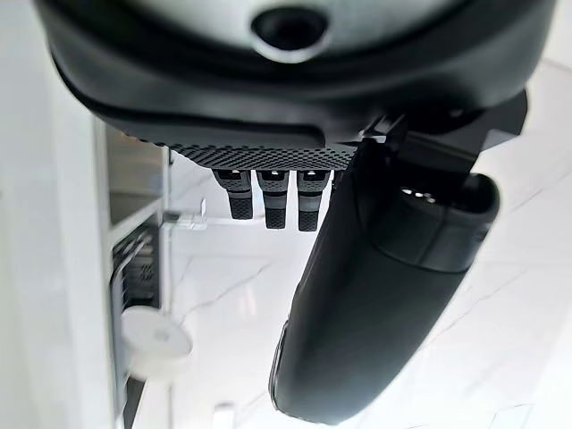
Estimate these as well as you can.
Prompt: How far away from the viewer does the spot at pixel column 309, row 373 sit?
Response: 0.089 meters.

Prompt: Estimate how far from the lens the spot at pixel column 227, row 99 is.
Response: 0.059 meters.

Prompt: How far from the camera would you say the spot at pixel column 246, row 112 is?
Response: 0.062 meters.

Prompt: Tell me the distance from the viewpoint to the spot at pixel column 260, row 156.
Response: 0.104 meters.

